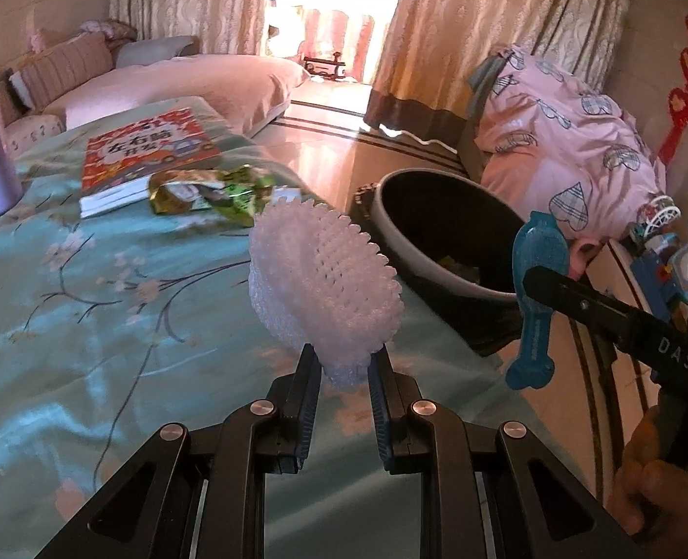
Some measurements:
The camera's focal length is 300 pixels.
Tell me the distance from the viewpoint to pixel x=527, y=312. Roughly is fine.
0.14 m
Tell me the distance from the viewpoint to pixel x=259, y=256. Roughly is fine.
0.11 m
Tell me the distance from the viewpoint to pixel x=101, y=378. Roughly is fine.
0.14 m
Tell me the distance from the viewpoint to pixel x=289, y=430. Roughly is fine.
0.07 m
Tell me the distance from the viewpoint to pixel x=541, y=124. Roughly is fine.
0.94 m
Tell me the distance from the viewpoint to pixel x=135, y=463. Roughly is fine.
0.05 m
